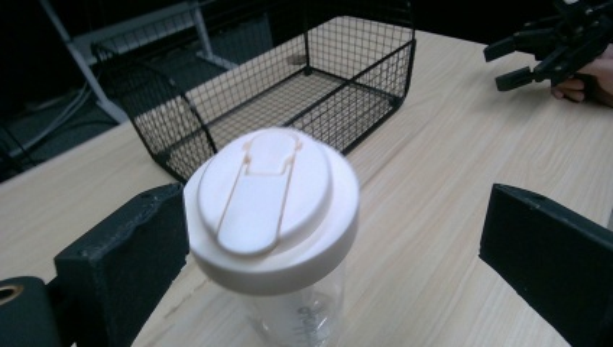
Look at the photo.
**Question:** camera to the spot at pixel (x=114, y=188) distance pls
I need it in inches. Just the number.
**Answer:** 16.0

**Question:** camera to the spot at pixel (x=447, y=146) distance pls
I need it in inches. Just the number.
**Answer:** 16.1

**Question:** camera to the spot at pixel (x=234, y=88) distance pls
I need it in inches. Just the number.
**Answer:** 22.1

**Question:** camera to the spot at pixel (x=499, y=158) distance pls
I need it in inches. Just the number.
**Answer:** 15.2

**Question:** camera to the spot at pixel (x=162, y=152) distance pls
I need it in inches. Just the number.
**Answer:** 16.3

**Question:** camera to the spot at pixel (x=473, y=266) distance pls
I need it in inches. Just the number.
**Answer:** 11.4

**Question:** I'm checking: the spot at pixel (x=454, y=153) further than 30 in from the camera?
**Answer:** no

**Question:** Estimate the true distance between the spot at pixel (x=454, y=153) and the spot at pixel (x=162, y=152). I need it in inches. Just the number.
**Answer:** 14.9

